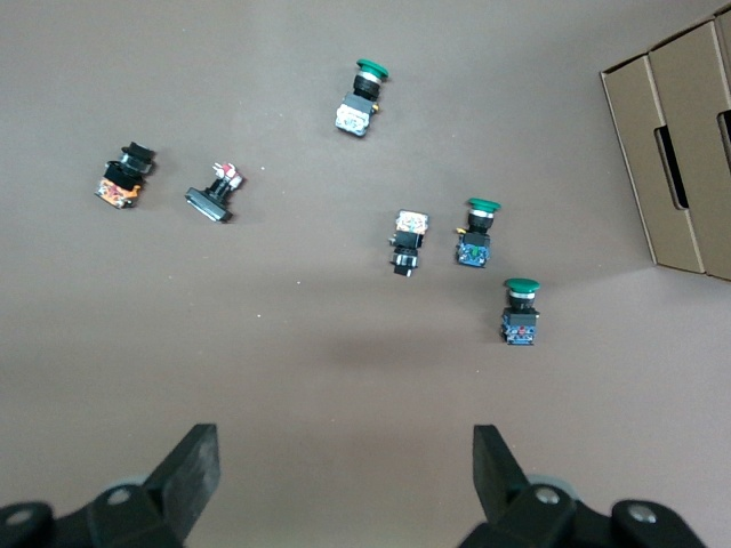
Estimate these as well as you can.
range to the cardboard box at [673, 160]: 0.443 metres
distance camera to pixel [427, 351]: 0.568 metres
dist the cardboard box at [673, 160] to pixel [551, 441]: 0.373 metres
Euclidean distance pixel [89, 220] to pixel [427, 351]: 0.455 metres
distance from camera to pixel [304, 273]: 0.553 metres
